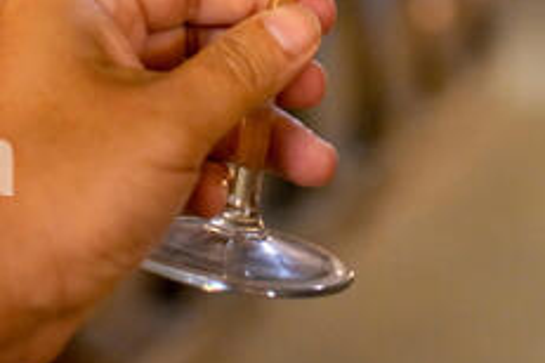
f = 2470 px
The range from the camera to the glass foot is 63.0 cm.
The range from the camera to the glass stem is 63.8 cm.
